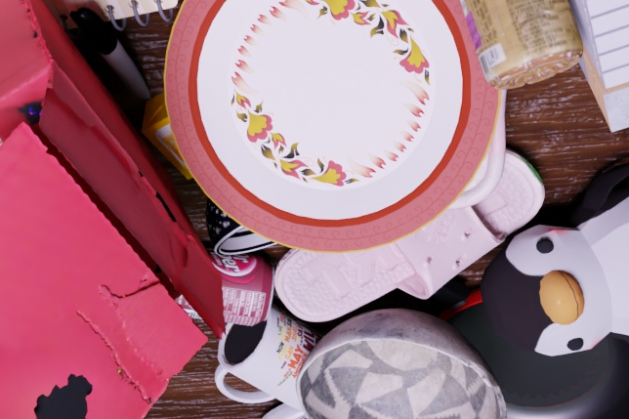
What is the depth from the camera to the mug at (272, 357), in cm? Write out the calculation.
Opposite edges: (271, 307), (271, 400)
Actual span across the view ≈ 9.0 cm
Span in pixels = 400 − 307 = 93 px
Focal length ≈ 900 px
Depth = focal length × actual span ÷ span in pixels = 900 × 9.0 ÷ 93 = 87.1 cm
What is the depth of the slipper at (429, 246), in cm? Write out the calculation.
Opposite edges: (285, 307), (543, 190)
Actual span across the view ≈ 23.1 cm
Span in pixels = √((543 − 285)² + (307 − 190)²) = 283 px
Depth = focal length × actual span ÷ span in pixels = 900 × 23.1 ÷ 283 = 73.5 cm
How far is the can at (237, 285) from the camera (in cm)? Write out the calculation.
Opposite edges: (176, 297), (271, 297)
Actual span across the view ≈ 8.5 cm
Span in pixels = 271 − 176 = 95 px
Depth = focal length × actual span ÷ span in pixels = 900 × 8.5 ÷ 95 = 80.5 cm
